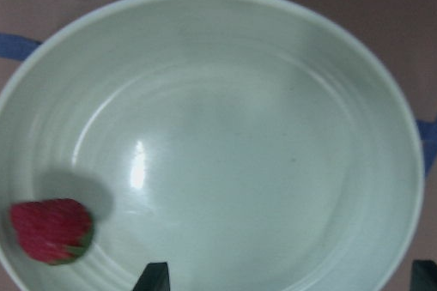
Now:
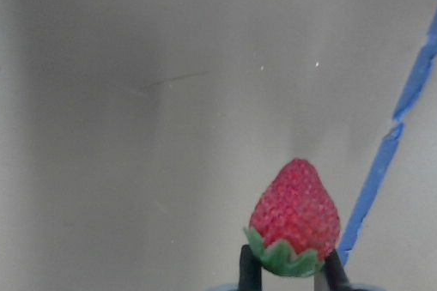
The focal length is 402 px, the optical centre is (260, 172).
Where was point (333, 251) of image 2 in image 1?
on the gripper
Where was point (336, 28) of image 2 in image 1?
out of view
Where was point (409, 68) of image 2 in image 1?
out of view
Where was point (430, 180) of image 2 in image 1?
out of view
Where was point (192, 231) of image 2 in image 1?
out of view
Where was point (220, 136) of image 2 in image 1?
out of view
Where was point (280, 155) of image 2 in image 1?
out of view
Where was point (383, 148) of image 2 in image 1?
out of view
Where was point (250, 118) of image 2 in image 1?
out of view
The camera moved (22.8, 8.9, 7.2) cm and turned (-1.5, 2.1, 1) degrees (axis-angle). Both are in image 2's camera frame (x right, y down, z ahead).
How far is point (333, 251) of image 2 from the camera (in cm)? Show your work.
In image 1: it moves with the camera, so can't triangulate
Estimated depth: about 14.8 cm
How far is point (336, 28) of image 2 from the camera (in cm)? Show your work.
In image 1: out of view, so can't triangulate
Estimated depth: about 17.7 cm
